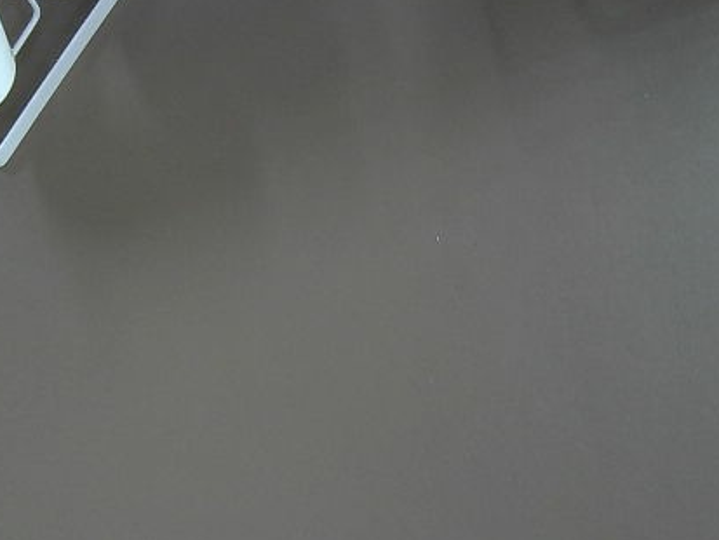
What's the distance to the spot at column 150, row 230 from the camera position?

423 mm

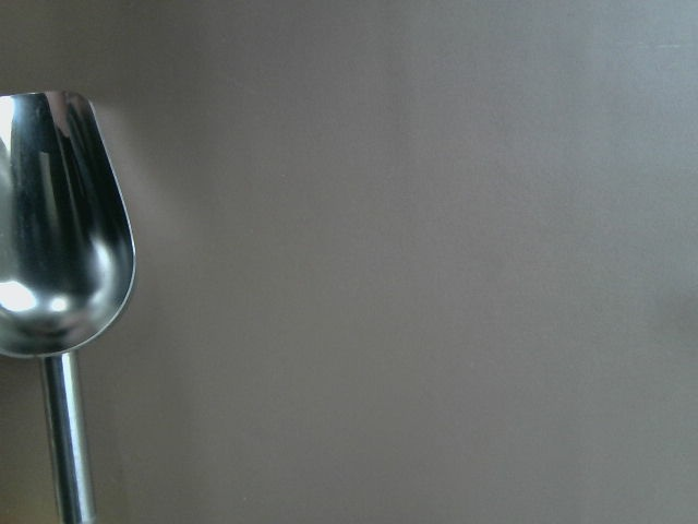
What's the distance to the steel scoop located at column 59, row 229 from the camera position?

277 mm

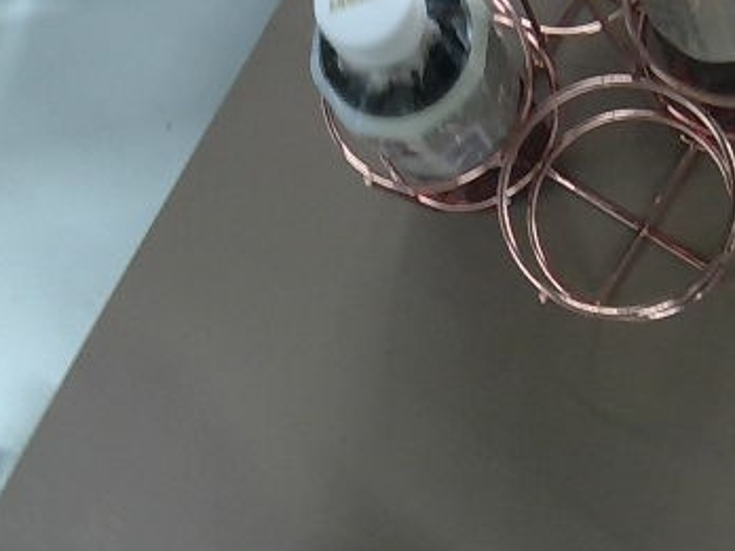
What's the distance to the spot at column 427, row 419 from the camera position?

469 mm

